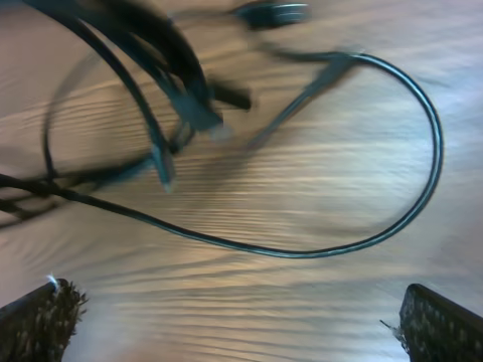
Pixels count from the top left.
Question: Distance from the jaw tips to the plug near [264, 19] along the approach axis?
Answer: 19.1 cm

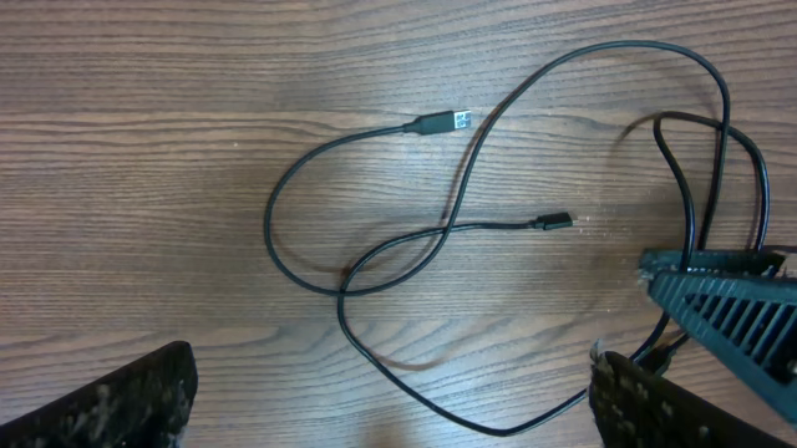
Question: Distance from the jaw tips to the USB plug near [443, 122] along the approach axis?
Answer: 22.5 cm

